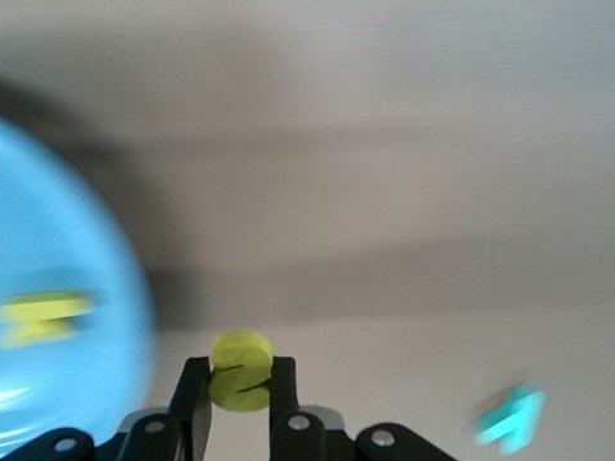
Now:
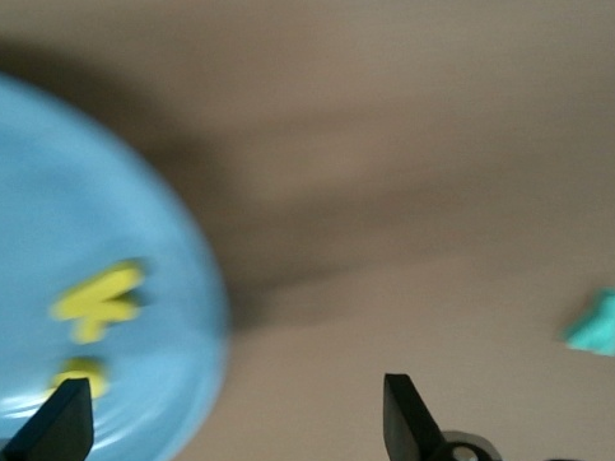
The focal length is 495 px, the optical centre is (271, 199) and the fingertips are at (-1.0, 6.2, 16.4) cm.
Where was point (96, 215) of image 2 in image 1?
[47, 240]
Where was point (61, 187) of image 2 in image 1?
[21, 210]
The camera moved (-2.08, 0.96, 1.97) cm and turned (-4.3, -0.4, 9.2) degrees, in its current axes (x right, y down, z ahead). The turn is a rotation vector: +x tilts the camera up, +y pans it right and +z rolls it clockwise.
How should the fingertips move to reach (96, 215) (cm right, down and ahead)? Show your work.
In image 1: (47, 240)
Lens distortion: small
Without the rotation = (47, 240) rotated by (4.3, 0.4, -9.2) degrees = (59, 237)
Parallax in x = 59 − 96 = -37 px
Pixels from centre = 59 − 271 = -212 px
Depth = (focal length × move right − pixels from centre × move ahead) ÷ parallax = (495 × (-2.08) − (-212) × 1.97) ÷ (-37) = (-1029.6 − (-417.64)) ÷ (-37) = -611.96 ÷ (-37) = 16.5 cm
Right of the camera = (x − centre x) × depth ÷ focal length = (96 − 271) × 16.5 ÷ 495 = -5.8 cm
Down from the camera = (y − centre y) × depth ÷ focal length = (215 − 199) × 16.5 ÷ 495 = 0.5 cm
Offset = (right, down, depth) − fingertips = (-5.8, 0.5, 16.5) − (-1.0, 6.2, 16.4) = (-4.8, -5.7, 0.1) cm
Between the fingers? no
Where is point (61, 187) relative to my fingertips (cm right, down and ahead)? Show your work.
In image 1: (21, 210)
Lens distortion: small
Without the rotation = (21, 210) rotated by (4.3, 0.4, -9.2) degrees = (28, 212)
Parallax in x = 28 − 61 = -33 px
Pixels from centre = 28 − 271 = -243 px
Depth = (focal length × move right − pixels from centre × move ahead) ÷ parallax = (495 × (-2.08) − (-243) × 1.97) ÷ (-33) = (-1029.6 − (-478.71)) ÷ (-33) = -550.89 ÷ (-33) = 16.7 cm
Right of the camera = (x − centre x) × depth ÷ focal length = (61 − 271) × 16.7 ÷ 495 = -7.1 cm
Down from the camera = (y − centre y) × depth ÷ focal length = (187 − 199) × 16.7 ÷ 495 = -0.4 cm
Offset = (right, down, depth) − fingertips = (-7.1, -0.4, 16.7) − (-1.0, 6.2, 16.4) = (-6.1, -6.6, 0.3) cm
Between the fingers? no
